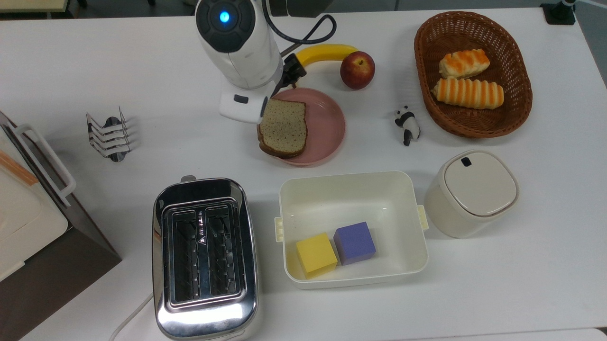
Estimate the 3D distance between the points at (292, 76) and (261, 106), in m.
0.178
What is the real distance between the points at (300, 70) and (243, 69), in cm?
22.6
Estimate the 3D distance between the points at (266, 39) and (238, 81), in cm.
9.9
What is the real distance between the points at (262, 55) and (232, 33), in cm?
5.6
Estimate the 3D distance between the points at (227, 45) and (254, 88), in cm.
13.2
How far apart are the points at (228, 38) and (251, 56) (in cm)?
3.7
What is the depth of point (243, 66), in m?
0.522
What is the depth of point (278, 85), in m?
0.680
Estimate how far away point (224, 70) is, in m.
0.548
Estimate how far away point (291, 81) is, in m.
0.766
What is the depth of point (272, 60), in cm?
57.8
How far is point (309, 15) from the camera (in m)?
0.561
